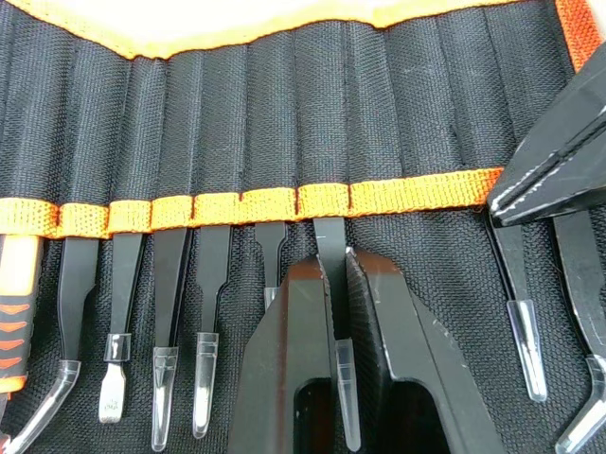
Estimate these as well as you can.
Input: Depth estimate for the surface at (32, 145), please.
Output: about 0.110 metres
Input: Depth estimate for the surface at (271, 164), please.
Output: about 0.112 metres
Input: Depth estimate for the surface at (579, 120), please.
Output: about 0.086 metres
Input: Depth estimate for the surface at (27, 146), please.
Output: about 0.110 metres
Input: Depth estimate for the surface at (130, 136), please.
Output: about 0.119 metres
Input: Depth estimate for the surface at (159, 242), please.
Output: about 0.109 metres
